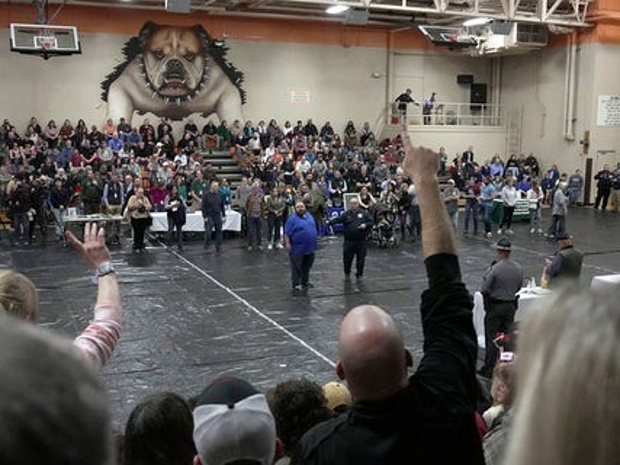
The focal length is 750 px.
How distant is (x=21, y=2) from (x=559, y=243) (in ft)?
69.1

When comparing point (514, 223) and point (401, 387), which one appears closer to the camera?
point (401, 387)

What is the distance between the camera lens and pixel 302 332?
10.3 m

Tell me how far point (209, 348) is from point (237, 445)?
7.44 meters

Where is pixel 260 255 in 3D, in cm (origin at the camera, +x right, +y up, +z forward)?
(-109, -49, 1647)

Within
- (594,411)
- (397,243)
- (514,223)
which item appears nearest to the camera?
(594,411)

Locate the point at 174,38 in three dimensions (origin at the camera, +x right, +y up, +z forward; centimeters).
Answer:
(-478, 686, 2650)

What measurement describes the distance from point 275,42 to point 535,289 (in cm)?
2055

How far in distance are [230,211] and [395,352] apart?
54.9ft

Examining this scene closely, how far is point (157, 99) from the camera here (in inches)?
1050

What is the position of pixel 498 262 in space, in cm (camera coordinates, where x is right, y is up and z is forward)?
(219, -35, 873)

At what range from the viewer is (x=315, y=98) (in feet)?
95.6

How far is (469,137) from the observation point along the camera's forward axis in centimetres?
2996

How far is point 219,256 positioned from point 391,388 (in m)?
14.3

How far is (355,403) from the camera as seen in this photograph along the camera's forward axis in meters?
2.16

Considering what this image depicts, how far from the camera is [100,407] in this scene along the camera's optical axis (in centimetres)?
90

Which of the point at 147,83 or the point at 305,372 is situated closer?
the point at 305,372

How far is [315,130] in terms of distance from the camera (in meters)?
28.4

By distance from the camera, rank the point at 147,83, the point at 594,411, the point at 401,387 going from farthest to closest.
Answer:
the point at 147,83 → the point at 401,387 → the point at 594,411

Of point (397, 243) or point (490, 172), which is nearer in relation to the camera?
point (397, 243)

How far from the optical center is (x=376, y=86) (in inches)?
1188

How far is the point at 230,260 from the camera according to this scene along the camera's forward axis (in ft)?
51.4

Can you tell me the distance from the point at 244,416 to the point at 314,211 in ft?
53.6
